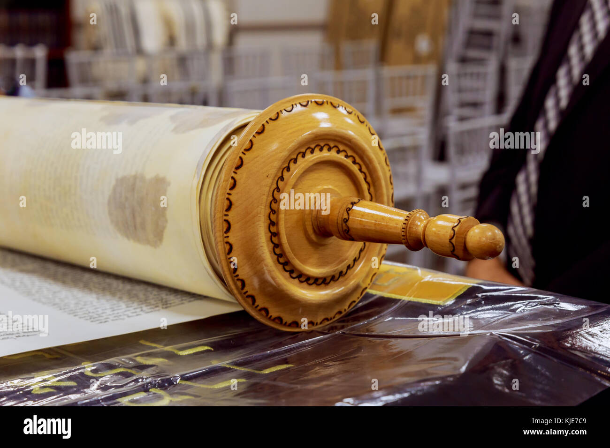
* **the wooden scroll roller at 328,233 camera depth:** 80 cm
* **3D dist the turned wooden handle at 408,229 to the wooden scroll roller at 328,233:** 7 cm
* **measured depth of the turned wooden handle at 408,229:** 76 cm
* **closer to viewer point 21,218 vs point 286,288:** point 286,288
* **point 178,222 range from camera:** 81 cm
* **spatial distance point 308,203 to point 21,218:** 31 cm
* **depth of point 308,203:** 79 cm
